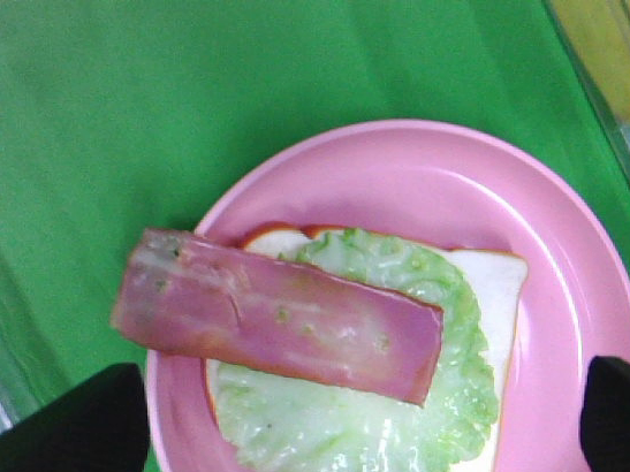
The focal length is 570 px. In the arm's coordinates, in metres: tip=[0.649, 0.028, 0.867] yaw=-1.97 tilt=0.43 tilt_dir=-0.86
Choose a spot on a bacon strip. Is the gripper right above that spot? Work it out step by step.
Bacon strip: at (280, 317)
Spot straight below the gripper: (305, 336)
Gap right in the image ≈ -0.010 m
Gap up in the image ≈ 0.008 m
Image right, in the arm's axes = (cos(yaw), sin(yaw)) = (cos(-1.97), sin(-1.97)) = (-0.389, -0.921)
Image up, in the arm's axes = (-sin(yaw), cos(yaw)) = (0.921, -0.389)
Move = gap right * image right + gap up * image up = -0.010 * (-0.389, -0.921) + 0.008 * (0.921, -0.389) = (0.011, 0.006) m
Target = tip + move = (0.649, 0.028) + (0.011, 0.006) = (0.660, 0.034) m
Length of the move = sqrt(0.011^2 + 0.006^2) = 0.013 m
Lined up (within 0.02 m)? 0.013 < 0.02, so yes
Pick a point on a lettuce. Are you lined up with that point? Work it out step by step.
Lettuce: at (366, 442)
Spot straight below the gripper: (305, 336)
Gap right in the image ≈ 0.026 m
Gap up in the image ≈ -0.044 m
Image right, in the arm's axes = (cos(yaw), sin(yaw)) = (cos(-1.97), sin(-1.97)) = (-0.389, -0.921)
Image up, in the arm's axes = (-sin(yaw), cos(yaw)) = (0.921, -0.389)
Move = gap right * image right + gap up * image up = 0.026 * (-0.389, -0.921) + (-0.044) * (0.921, -0.389) = (-0.051, -0.007) m
Target = tip + move = (0.649, 0.028) + (-0.051, -0.007) = (0.598, 0.021) m
Length of the move = sqrt((-0.051)^2 + (-0.007)^2) = 0.051 m
Lined up (within 0.02 m)? 0.051 >= 0.02, so no
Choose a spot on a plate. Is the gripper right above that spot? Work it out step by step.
Plate: at (562, 242)
Spot straight below the gripper: (305, 336)
Gap right in the image ≈ 0.119 m
Gap up in the image ≈ 0.040 m
Image right, in the arm's axes = (cos(yaw), sin(yaw)) = (cos(-1.97), sin(-1.97)) = (-0.389, -0.921)
Image up, in the arm's axes = (-sin(yaw), cos(yaw)) = (0.921, -0.389)
Move = gap right * image right + gap up * image up = 0.119 * (-0.389, -0.921) + 0.040 * (0.921, -0.389) = (-0.009, -0.125) m
Target = tip + move = (0.649, 0.028) + (-0.009, -0.125) = (0.640, -0.097) m
Length of the move = sqrt((-0.009)^2 + (-0.125)^2) = 0.125 m
Lined up (within 0.02 m)? 0.125 >= 0.02, so no
